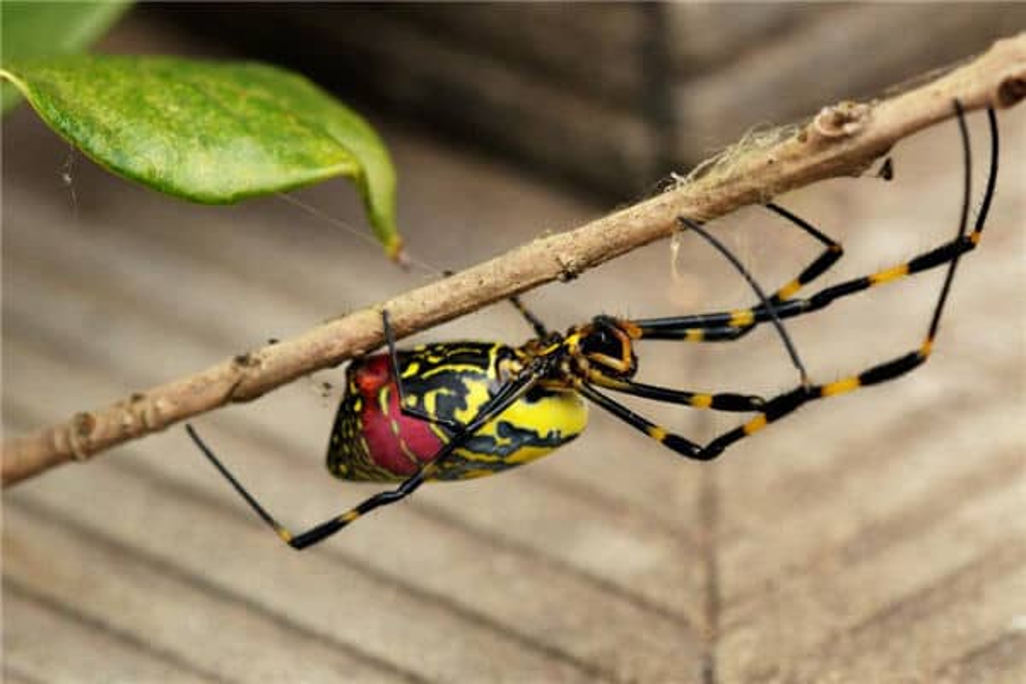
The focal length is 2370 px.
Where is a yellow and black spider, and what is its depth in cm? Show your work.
Position in the image: (570, 370)
Opposite edges: (235, 486), (973, 247)
Apparent size = sqrt((973 - 235)**2 + (486 - 247)**2) = 776 px
Actual size ~ 6.8 cm
Depth = focal length * actual size / apparent size = 2370 * 6.8 / 776 = 20.8 cm
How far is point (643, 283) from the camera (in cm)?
26.1
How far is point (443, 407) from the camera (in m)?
0.207
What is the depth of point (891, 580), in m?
0.211
